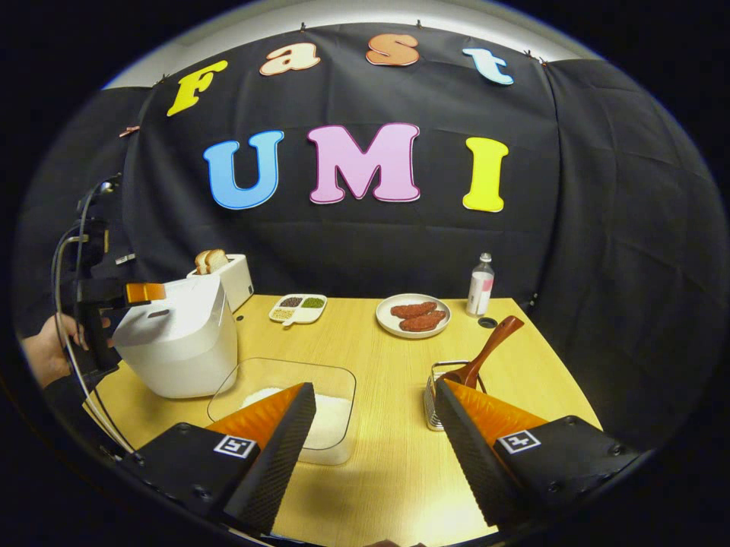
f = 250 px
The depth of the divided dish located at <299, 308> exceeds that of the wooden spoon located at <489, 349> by 416 millimeters.
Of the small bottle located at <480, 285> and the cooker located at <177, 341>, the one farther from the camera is the small bottle.
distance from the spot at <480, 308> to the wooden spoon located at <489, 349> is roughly 354 millimeters
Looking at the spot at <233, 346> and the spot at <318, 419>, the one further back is the spot at <233, 346>.
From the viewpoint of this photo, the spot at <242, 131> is 636 millimeters away.
